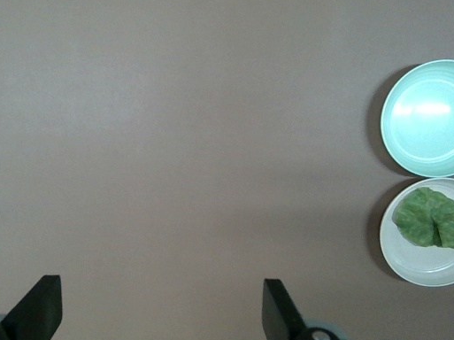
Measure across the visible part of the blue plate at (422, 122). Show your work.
Actual size ≈ 18.9 cm
Edges: (422, 65), (422, 175)
Apparent size = 175 - 65 = 110 px
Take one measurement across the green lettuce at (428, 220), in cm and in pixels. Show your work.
Actual size ≈ 10.0 cm
Edges: (427, 245), (431, 190)
Apparent size = √((431 - 427)² + (245 - 190)²) = 55 px
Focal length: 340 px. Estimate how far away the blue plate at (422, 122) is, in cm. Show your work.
Distance = focal length · actual size / apparent size = 340 · 18.9 / 110 = 58.4 cm
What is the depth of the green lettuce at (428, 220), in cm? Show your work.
Distance = focal length · actual size / apparent size = 340 · 10.0 / 55 = 61.8 cm
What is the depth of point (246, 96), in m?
0.606
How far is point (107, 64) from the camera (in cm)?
60.8
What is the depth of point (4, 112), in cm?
62.3
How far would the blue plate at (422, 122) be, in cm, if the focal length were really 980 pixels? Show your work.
Distance = focal length · actual size / apparent size = 980 · 18.9 / 110 = 168.4 cm
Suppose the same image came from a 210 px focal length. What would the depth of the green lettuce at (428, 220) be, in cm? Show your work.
Distance = focal length · actual size / apparent size = 210 · 10.0 / 55 = 38.2 cm
